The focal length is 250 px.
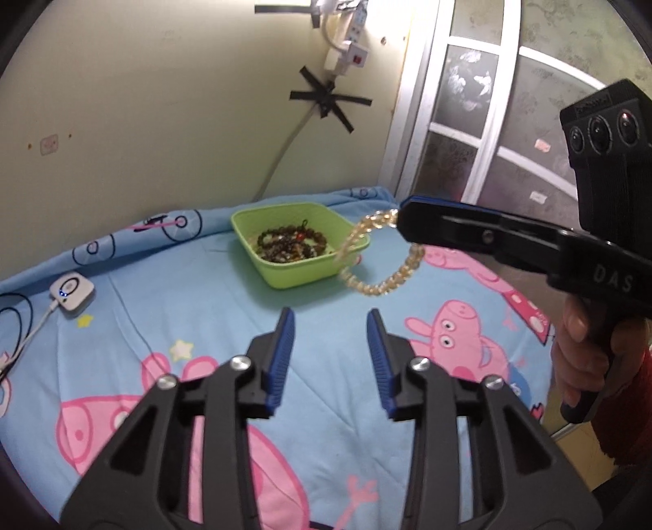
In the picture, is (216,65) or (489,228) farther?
(216,65)

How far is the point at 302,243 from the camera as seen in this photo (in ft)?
1.263

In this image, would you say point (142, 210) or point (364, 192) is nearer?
point (142, 210)

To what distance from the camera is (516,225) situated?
0.077 m

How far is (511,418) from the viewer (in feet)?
0.156

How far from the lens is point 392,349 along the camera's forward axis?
86 millimetres

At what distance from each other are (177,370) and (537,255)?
0.913ft

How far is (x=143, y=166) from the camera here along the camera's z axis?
280 millimetres

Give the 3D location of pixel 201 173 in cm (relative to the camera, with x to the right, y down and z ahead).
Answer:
(-21.0, -14.0, 35.9)

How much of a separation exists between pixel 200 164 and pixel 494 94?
0.635 metres

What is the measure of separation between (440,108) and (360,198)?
34.9 centimetres

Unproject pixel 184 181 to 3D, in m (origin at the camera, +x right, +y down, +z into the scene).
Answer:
(-0.233, -0.125, 0.344)

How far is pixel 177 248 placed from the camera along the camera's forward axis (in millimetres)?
336

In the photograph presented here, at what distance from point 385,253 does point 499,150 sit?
38.0cm

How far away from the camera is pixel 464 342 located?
29.1cm

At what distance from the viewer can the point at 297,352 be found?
249 mm

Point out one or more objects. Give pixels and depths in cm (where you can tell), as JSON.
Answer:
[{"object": "blue cartoon-pig bedspread", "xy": [195, 310], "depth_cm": 26.3}, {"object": "pale yellow beaded bracelet", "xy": [381, 281]}, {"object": "green bowl", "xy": [280, 273], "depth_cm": 29.4}]

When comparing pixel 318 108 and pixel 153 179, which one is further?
pixel 318 108
